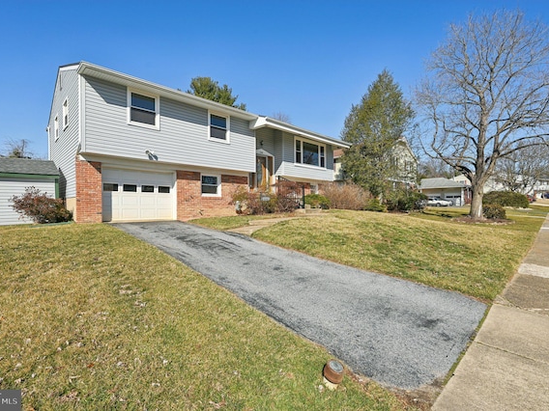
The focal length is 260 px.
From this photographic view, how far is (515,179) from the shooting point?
4668cm

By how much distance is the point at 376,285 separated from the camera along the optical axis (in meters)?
4.97

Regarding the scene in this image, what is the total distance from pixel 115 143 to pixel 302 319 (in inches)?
399

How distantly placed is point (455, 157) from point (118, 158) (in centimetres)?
2031

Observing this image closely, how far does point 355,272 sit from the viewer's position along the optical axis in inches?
221

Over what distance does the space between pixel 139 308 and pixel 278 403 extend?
7.52 ft

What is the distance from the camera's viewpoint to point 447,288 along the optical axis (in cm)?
500

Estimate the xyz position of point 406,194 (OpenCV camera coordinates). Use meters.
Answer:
(11.34, -0.97, 23.34)

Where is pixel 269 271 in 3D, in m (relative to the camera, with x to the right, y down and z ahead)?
(-0.12, 1.35, 5.40)

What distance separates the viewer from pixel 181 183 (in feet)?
41.1

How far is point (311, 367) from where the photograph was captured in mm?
2588

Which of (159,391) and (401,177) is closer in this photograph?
(159,391)

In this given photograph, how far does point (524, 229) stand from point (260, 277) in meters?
15.7

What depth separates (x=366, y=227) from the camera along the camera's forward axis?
31.4 ft

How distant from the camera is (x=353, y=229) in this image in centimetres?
905

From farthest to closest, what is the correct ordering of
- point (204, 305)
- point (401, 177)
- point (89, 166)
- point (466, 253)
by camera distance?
point (401, 177) → point (89, 166) → point (466, 253) → point (204, 305)

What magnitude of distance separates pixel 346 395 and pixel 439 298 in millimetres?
3111

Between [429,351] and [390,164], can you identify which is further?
[390,164]

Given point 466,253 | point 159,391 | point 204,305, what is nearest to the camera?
point 159,391

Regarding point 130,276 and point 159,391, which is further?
point 130,276

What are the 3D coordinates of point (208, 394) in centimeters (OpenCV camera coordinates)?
(-55, 155, 215)

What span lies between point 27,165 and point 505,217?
28994mm

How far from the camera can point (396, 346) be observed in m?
3.05
